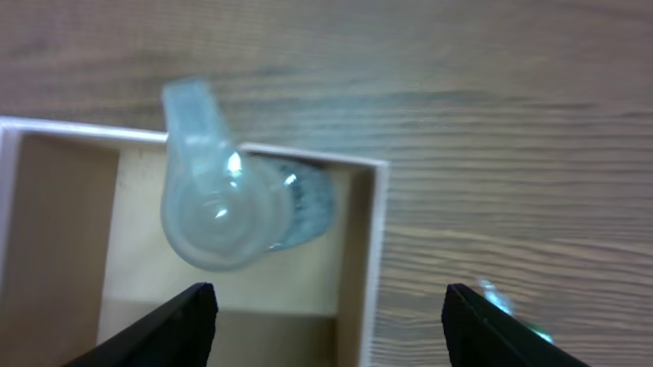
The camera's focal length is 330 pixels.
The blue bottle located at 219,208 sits 0.04 m from the gripper's fingertips.
